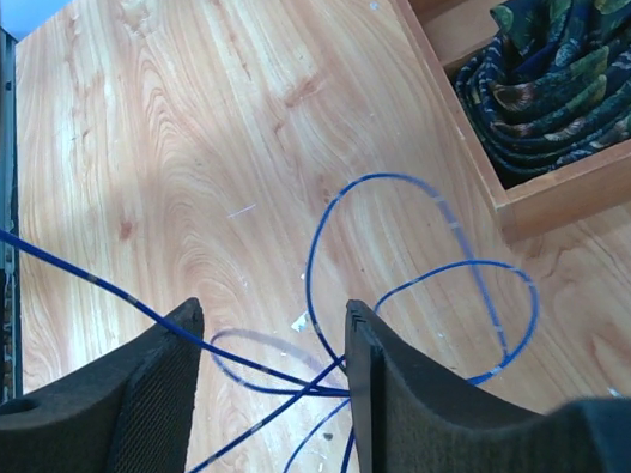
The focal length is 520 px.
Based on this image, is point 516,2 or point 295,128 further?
point 295,128

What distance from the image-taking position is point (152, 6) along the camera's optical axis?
0.497m

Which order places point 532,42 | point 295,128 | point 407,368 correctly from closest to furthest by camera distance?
point 407,368
point 532,42
point 295,128

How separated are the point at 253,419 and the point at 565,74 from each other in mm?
233

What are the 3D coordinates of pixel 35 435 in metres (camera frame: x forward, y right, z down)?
(0.051, -0.029, 0.021)

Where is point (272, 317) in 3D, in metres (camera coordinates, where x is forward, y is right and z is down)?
(0.310, -0.026, 0.049)

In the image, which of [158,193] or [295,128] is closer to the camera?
[295,128]

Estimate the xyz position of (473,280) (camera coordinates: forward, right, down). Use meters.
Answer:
(0.269, 0.082, 0.023)

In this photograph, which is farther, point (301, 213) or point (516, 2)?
point (301, 213)

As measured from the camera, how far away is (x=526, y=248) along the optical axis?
26.5cm

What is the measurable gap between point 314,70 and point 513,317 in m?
0.222

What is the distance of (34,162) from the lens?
1.585 feet

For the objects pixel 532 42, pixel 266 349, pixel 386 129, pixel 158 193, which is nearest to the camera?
pixel 532 42

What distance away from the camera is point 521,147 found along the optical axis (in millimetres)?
236

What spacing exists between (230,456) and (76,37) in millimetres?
469

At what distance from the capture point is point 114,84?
47.5cm

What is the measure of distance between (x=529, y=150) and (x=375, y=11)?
19.1 centimetres

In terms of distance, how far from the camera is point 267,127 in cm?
37.2

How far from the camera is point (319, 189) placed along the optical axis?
1.089 feet

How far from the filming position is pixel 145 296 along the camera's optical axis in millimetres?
359

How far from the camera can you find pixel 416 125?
1.050 feet

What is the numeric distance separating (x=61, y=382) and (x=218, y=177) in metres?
0.296

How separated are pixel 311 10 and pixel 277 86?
0.232 ft
